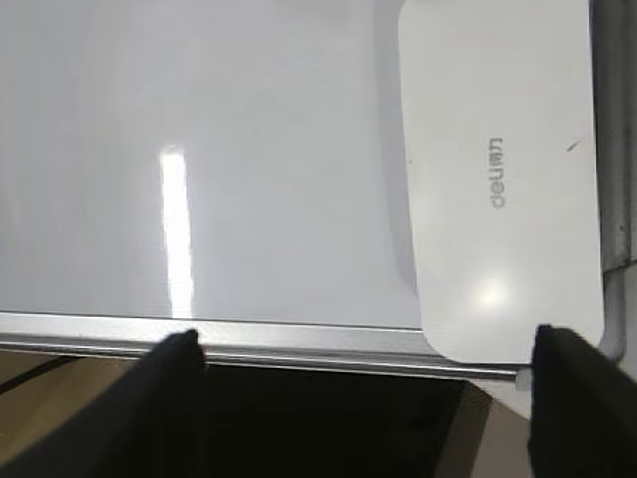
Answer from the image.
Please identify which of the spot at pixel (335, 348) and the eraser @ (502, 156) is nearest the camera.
the eraser @ (502, 156)
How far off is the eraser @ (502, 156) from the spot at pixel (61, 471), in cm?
18.1 centimetres
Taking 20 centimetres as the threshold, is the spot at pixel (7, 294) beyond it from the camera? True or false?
true
